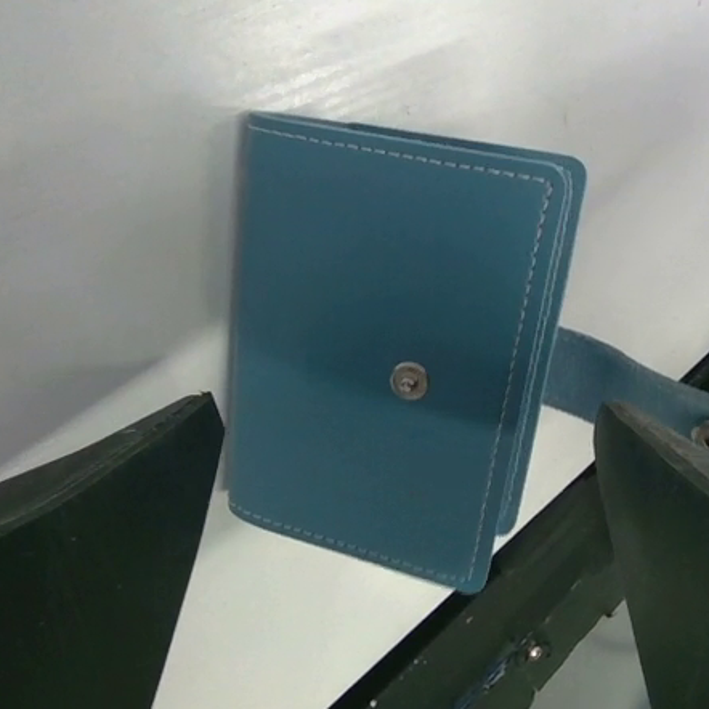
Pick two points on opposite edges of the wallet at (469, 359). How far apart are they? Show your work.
Actual size ≈ 10.5 cm
Endpoints: (441, 583), (497, 145)
Size in the image = √((497 - 441)² + (583 - 145)²) = 442 px
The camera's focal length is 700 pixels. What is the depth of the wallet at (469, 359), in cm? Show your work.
Distance = focal length · actual size / size in the image = 700 · 10.5 / 442 = 16.6 cm
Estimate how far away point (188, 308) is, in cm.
16.7
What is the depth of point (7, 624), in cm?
7.6
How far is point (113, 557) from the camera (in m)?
0.100
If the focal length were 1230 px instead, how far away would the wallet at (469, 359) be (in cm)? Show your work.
Distance = focal length · actual size / size in the image = 1230 · 10.5 / 442 = 29.2 cm
